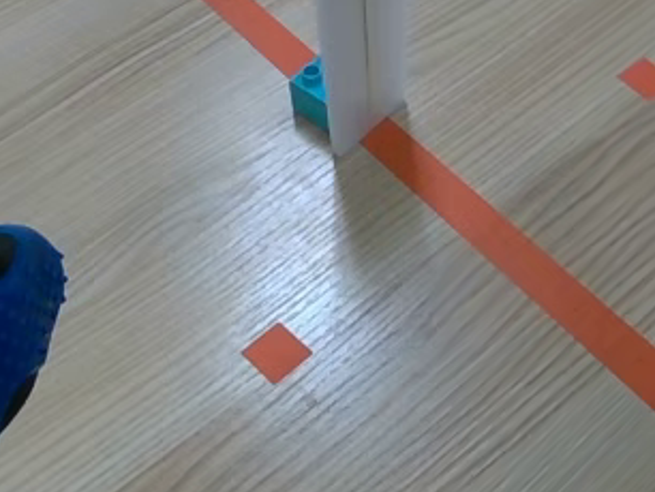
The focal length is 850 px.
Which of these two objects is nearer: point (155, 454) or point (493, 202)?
point (155, 454)

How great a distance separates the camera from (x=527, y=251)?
1.146 ft

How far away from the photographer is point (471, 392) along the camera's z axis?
0.318 m

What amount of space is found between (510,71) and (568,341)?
142 mm

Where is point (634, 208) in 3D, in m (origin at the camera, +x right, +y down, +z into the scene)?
(0.130, -0.016, 0.358)

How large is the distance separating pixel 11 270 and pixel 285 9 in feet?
1.172

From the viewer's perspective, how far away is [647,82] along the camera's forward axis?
1.294 feet

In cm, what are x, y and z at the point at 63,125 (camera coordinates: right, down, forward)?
(-12.7, -5.8, 40.0)

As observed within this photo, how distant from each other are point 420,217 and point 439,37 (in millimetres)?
108

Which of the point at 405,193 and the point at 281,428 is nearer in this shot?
the point at 281,428

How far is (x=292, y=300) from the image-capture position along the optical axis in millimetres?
343

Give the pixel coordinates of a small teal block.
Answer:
(311,97)

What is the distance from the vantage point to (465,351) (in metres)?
0.328

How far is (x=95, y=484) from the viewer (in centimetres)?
30.7

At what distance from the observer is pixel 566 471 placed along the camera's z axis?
11.86 inches

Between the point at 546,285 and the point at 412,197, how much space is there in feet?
0.225

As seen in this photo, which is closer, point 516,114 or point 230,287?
point 230,287

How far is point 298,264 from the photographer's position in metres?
0.352
